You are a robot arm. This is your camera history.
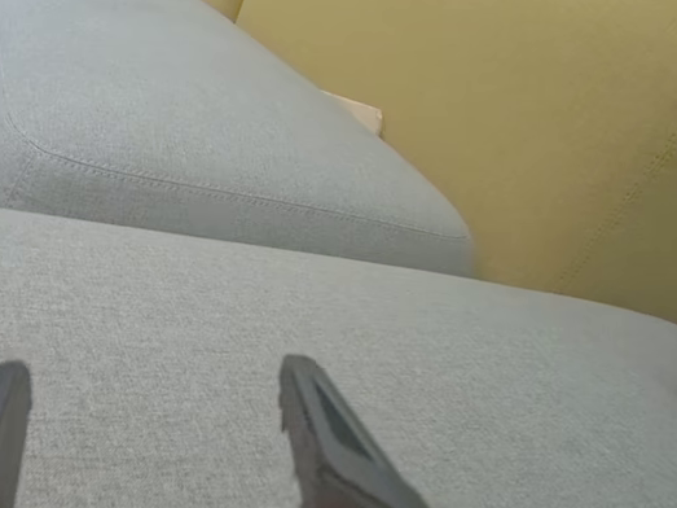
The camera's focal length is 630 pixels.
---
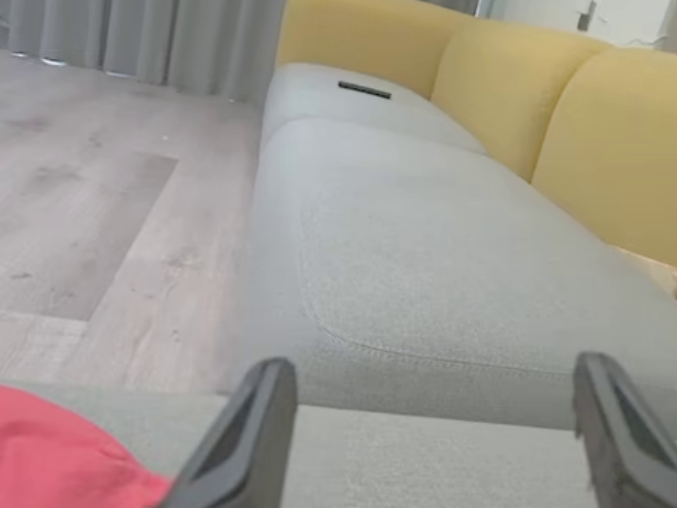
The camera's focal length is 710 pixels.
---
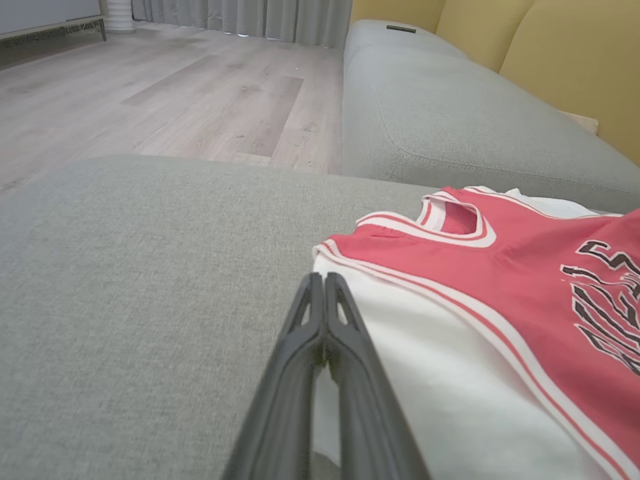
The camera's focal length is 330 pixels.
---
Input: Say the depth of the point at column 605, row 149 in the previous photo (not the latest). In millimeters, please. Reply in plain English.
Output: Roughly 1357 mm.
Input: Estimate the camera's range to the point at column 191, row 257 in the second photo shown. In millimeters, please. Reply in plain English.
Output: It's about 1615 mm away.
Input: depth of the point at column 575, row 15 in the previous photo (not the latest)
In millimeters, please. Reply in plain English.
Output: That's 2369 mm.
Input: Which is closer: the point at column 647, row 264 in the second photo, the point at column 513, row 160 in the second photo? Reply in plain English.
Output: The point at column 647, row 264 in the second photo is nearer.
